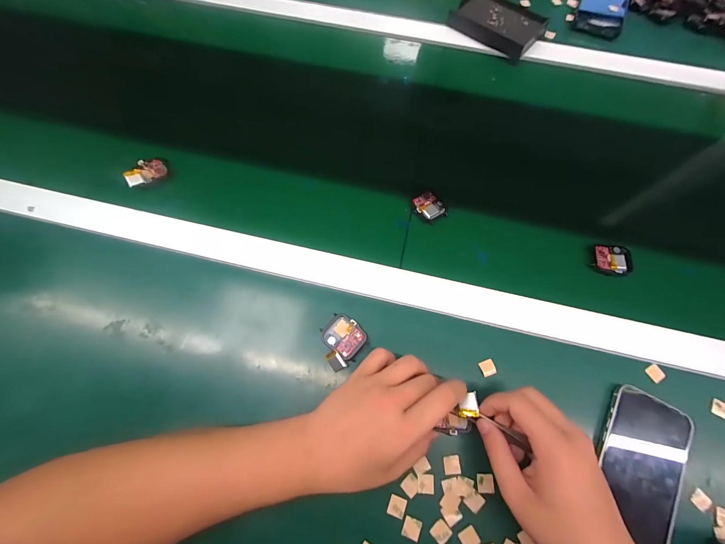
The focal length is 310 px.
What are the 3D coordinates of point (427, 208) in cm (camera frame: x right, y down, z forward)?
(8.2, -8.0, 38.5)

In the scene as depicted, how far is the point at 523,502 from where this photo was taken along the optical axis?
23.6cm

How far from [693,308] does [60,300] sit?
0.924 m

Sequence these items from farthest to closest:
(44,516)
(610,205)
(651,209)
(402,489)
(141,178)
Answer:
(610,205) > (651,209) > (141,178) > (402,489) > (44,516)

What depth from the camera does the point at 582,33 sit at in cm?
51.2

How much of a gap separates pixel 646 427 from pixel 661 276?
28.1 centimetres

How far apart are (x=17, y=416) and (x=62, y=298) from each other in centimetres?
39.7

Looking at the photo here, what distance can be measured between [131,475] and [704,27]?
3.248ft

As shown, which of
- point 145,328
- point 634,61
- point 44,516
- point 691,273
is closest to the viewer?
point 44,516

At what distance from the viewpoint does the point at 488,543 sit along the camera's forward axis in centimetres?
27.8

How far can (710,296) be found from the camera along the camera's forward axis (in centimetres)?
41.1

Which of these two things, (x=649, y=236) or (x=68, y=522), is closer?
(x=68, y=522)

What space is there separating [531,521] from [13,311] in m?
0.776

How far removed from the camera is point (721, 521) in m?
0.285

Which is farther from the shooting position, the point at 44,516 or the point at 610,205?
the point at 610,205

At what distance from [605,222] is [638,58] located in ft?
1.456

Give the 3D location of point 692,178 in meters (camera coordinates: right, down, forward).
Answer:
(0.692, -0.197, 0.639)

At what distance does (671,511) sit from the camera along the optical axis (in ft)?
0.914

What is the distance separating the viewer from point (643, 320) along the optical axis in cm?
49.7

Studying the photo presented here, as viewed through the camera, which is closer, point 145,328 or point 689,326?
point 145,328

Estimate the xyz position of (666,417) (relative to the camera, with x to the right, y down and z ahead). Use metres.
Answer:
(0.304, 0.146, 0.305)

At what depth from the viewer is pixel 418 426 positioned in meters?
0.241

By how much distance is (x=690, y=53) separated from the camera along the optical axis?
0.501 metres
